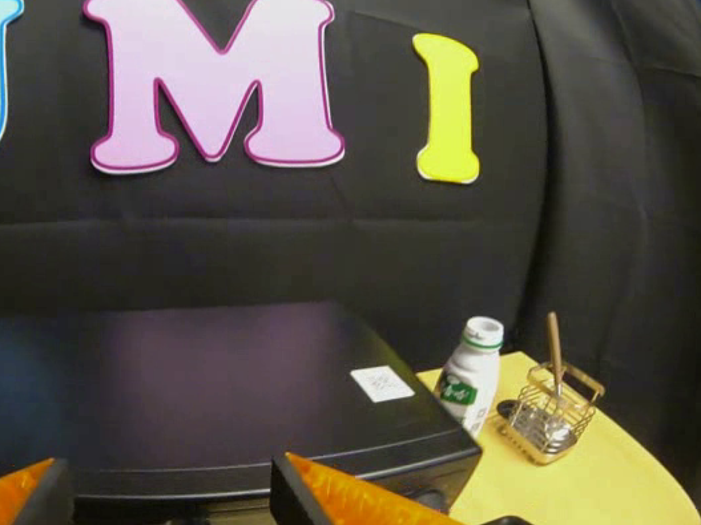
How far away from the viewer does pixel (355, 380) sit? Approximately 27.6 cm.
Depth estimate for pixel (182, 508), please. Approximately 15.6 cm.
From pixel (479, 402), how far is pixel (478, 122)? Approximately 60.3 cm.
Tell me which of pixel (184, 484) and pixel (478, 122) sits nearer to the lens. Pixel (184, 484).
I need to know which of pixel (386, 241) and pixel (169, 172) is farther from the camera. Pixel (386, 241).
